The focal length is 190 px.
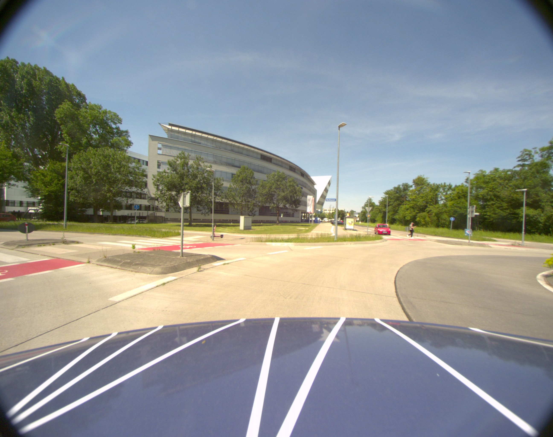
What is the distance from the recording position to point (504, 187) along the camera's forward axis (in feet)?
103

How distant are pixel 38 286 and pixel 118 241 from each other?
10.9 metres

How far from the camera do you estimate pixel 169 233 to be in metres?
17.4

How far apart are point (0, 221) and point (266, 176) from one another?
143ft

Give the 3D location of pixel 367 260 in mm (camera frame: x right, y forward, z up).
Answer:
(4188, 9061, -1836)

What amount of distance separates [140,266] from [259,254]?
494 cm

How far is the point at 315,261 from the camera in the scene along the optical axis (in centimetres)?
850

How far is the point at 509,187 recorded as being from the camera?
109 ft

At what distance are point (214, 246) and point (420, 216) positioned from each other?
57216mm

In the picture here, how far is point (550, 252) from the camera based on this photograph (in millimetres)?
15286

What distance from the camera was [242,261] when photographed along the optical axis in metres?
7.86

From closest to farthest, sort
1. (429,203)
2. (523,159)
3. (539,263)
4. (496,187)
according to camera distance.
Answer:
(539,263) < (496,187) < (523,159) < (429,203)

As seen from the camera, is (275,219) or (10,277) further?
(275,219)

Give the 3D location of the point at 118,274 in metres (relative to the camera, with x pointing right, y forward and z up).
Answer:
(-4.68, 5.71, -1.58)

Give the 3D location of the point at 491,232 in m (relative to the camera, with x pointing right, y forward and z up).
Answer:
(36.73, 33.38, -1.98)

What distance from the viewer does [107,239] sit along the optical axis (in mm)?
15024

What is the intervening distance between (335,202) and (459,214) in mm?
37402

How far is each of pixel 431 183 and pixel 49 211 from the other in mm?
96048

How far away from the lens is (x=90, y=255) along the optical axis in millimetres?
8296

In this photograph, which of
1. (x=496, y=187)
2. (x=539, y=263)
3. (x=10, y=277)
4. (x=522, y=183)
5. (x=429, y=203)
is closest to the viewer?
(x=10, y=277)

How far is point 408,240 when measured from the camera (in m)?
20.6

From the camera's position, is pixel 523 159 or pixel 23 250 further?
pixel 523 159
